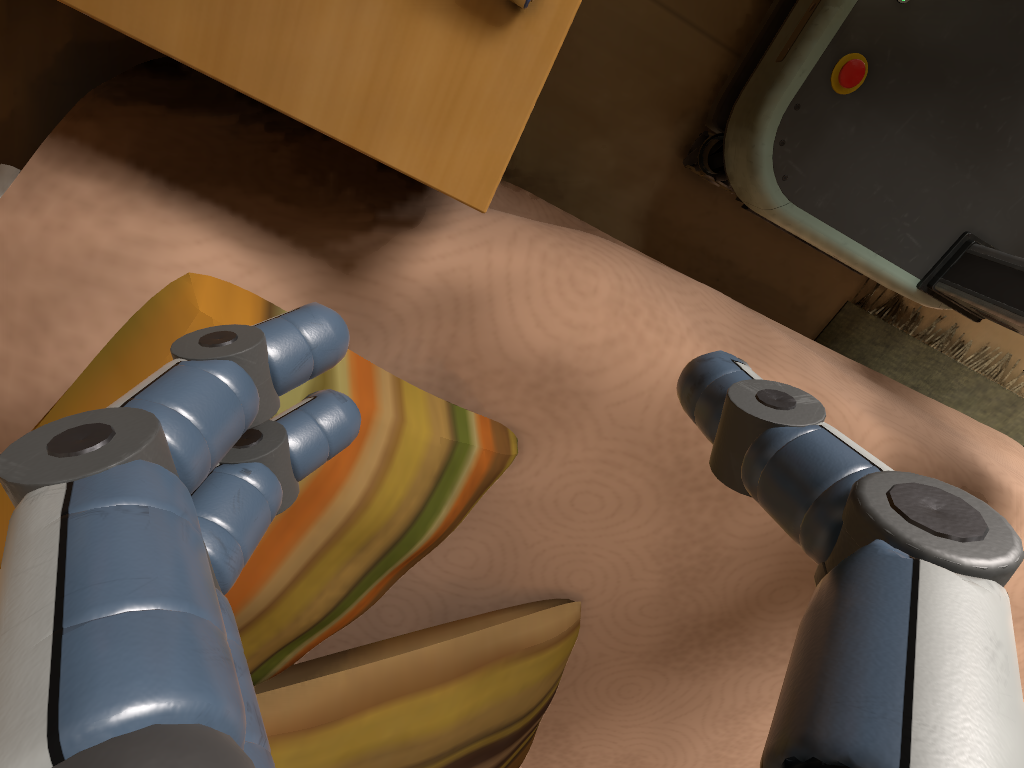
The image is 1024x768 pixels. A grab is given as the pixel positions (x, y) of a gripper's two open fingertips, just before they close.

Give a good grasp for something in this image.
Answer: [[845, 98], [856, 48]]

